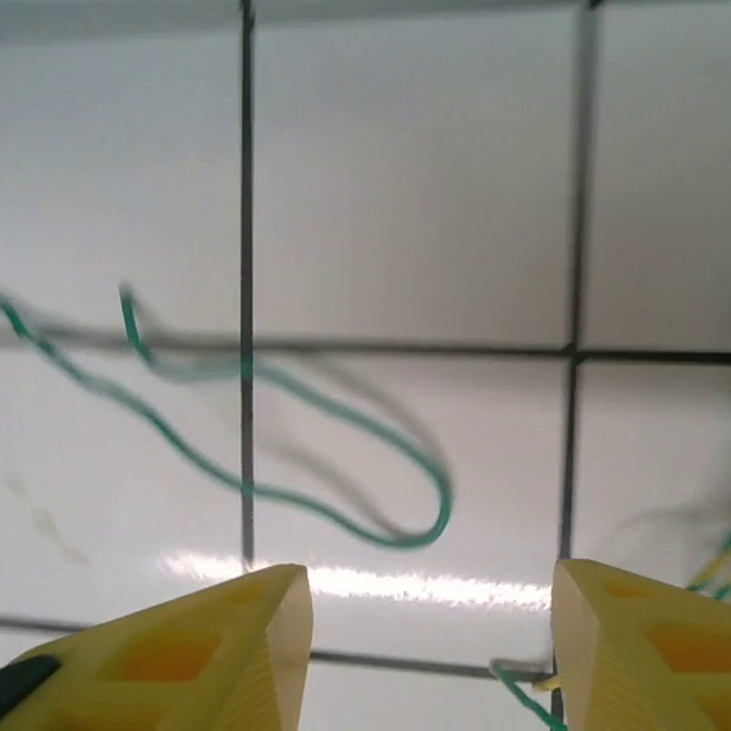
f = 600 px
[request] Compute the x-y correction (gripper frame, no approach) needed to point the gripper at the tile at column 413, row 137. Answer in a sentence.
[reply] The gripper should go 0.004 m to the left and 0.055 m up.
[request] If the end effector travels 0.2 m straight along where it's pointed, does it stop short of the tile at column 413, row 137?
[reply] No.
